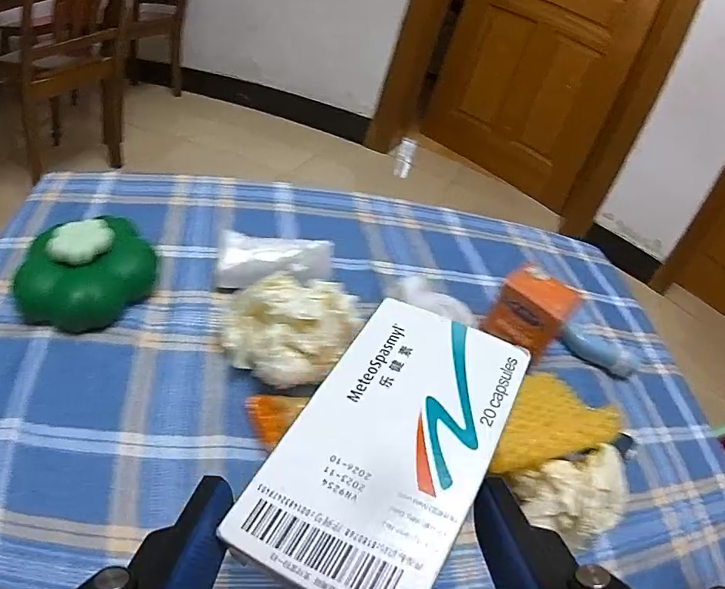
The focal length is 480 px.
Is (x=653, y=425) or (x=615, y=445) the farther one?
(x=653, y=425)

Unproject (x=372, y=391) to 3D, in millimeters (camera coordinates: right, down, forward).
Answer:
(3, 25, 122)

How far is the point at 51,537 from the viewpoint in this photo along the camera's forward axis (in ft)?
0.494

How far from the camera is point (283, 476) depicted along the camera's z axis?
103 mm

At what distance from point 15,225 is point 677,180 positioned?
6.419 ft

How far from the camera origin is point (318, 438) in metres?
0.111

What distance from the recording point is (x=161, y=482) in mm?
187

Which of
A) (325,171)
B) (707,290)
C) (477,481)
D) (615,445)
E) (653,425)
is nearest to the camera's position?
(477,481)

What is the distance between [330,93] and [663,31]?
1.371 meters

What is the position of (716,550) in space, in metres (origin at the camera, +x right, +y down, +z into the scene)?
(0.240, 0.159, 0.216)

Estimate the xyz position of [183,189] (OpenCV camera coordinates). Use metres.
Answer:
(-0.149, -0.092, 0.374)

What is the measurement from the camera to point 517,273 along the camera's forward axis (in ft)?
0.970

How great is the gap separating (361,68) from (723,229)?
1731 millimetres

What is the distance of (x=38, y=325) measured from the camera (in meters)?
0.232

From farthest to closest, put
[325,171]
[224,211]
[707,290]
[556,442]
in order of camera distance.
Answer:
[707,290], [325,171], [224,211], [556,442]

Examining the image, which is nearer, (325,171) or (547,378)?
(547,378)

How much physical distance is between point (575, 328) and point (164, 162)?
156.8cm

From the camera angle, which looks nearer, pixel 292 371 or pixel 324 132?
pixel 292 371

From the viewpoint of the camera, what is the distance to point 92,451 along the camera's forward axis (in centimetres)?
18.8

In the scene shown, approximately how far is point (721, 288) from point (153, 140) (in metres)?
2.582

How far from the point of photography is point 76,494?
0.556 ft

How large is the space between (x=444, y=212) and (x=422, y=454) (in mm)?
362

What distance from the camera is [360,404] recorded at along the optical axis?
0.118 m
